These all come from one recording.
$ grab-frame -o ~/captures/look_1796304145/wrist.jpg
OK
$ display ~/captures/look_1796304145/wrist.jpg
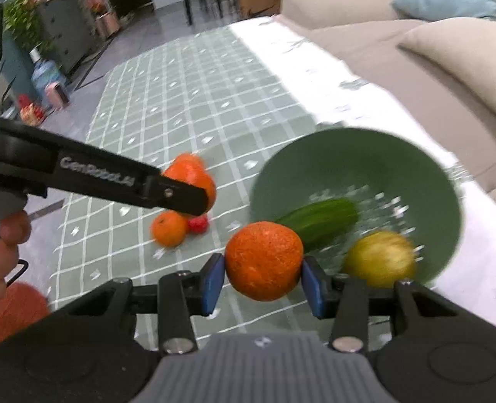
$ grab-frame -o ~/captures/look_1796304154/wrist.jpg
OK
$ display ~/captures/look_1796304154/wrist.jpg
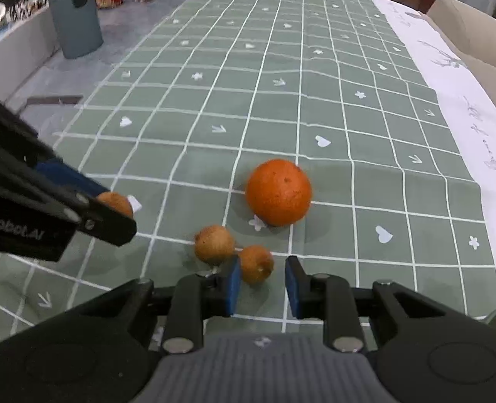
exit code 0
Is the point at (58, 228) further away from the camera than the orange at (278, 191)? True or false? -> false
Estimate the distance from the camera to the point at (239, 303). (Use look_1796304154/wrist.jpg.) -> 17.9 cm
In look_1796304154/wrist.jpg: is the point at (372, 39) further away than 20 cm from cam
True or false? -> true
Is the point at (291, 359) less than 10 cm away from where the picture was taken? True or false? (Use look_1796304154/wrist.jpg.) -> true
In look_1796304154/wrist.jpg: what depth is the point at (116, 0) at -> 165.1 cm
